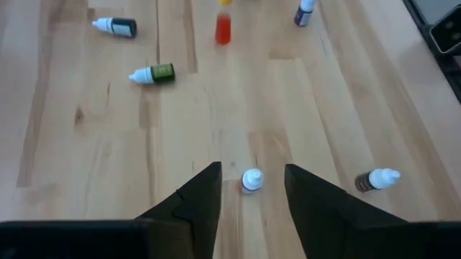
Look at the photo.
Relative to the green bottle at pixel (x=153, y=73), does the gripper go away from or toward it when sliding slightly left in the camera's view?
[A] toward
[B] away from
Answer: [A]
Should a person facing the camera turn right to look at the green bottle at pixel (x=153, y=73)?
[A] yes
[B] no
Answer: [A]
Sorting by position in the frame with the highest in the image listed first, which of the green bottle at pixel (x=153, y=73) or the white-capped little bottle at pixel (x=251, y=179) comes first?
[A] the green bottle
[B] the white-capped little bottle
Answer: [A]
